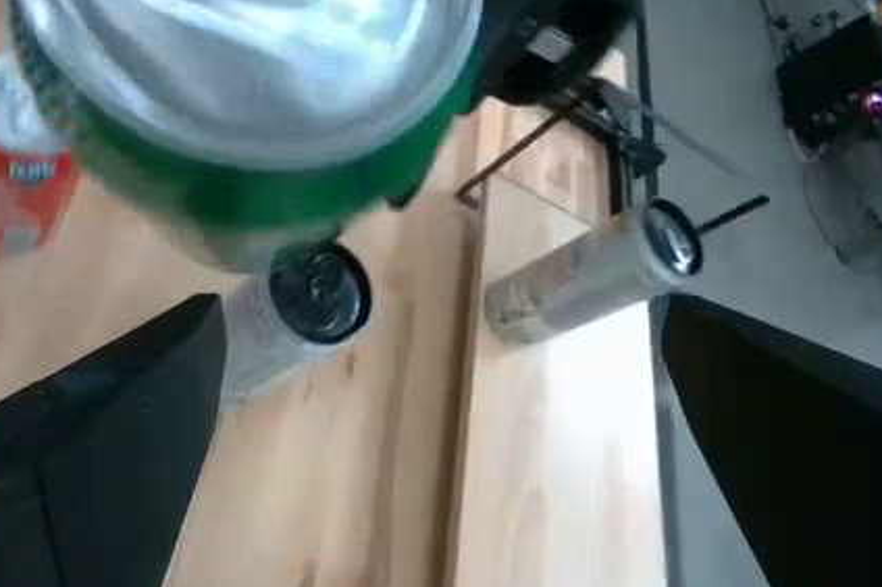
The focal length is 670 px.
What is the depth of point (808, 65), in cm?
317.5
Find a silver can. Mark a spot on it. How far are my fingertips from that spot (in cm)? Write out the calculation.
Where the fingertips would meet: pixel (468, 334), depth ≈ 10.9 cm
Silver can: pixel (633, 261), depth ≈ 41.4 cm
Forward = object depth - fingertip depth = 41.4 - 10.9 = 30.5 cm
Right of the fingertips ≈ 13.2 cm
Down from the fingertips ≈ 0.7 cm
Distance = sqrt(forward^2 + right^2 + down^2) = sqrt(30.5^2 + 13.2^2 + 0.7^2) = 33.2 cm
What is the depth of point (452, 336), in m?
0.55
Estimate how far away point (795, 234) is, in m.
2.66
